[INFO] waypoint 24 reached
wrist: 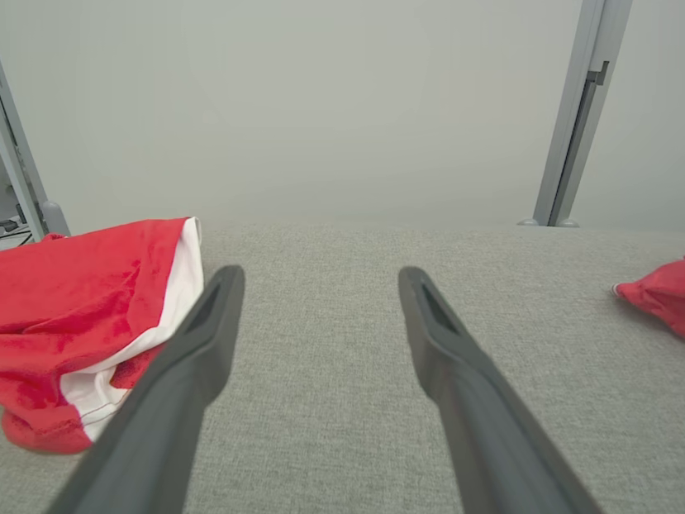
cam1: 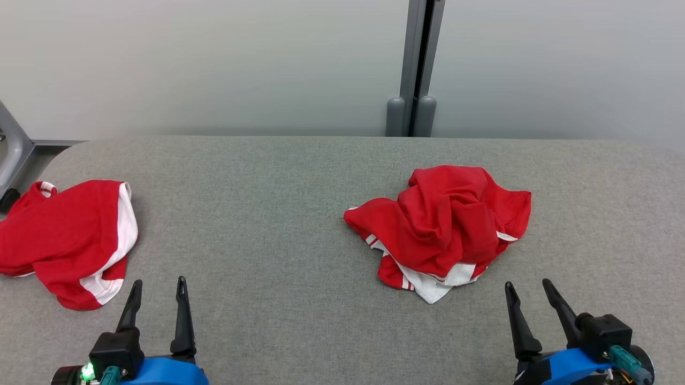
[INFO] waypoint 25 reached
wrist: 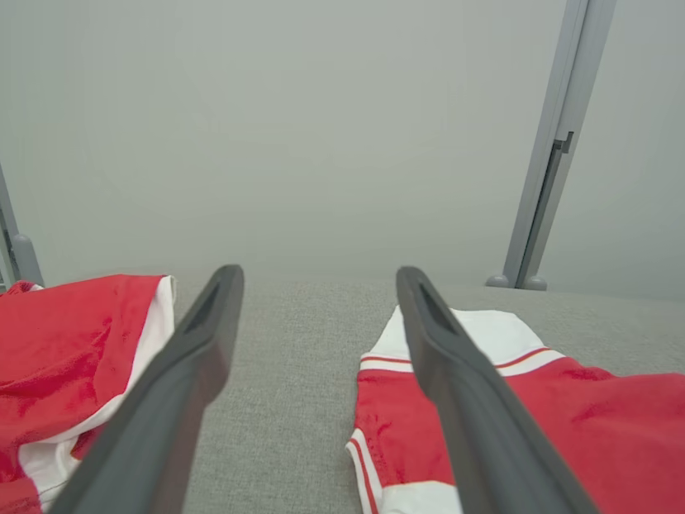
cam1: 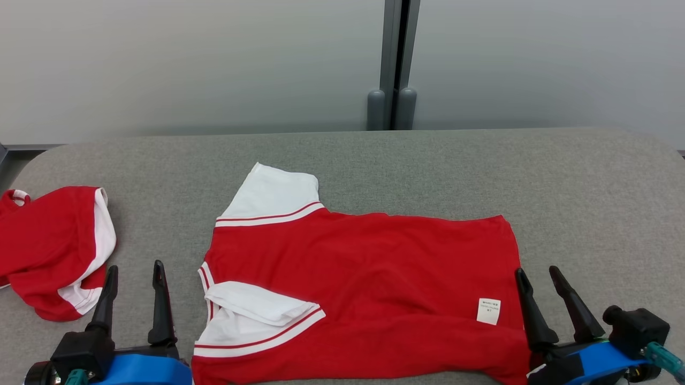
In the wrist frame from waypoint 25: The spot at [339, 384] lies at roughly 29.5 cm from the camera.
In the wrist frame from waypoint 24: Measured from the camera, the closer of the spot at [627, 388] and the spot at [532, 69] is the spot at [627, 388].
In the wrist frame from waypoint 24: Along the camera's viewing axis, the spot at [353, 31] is 60.1 cm out.
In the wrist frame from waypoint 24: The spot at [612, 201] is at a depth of 69.2 cm.
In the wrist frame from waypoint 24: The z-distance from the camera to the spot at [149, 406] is 6.8 cm.
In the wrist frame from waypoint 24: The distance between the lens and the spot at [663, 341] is 26.2 cm.
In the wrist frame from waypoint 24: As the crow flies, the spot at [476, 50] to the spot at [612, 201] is 35.2 cm.
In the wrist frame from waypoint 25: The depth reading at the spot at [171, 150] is 69.5 cm.
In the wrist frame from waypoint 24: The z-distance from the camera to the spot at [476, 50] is 59.6 cm.
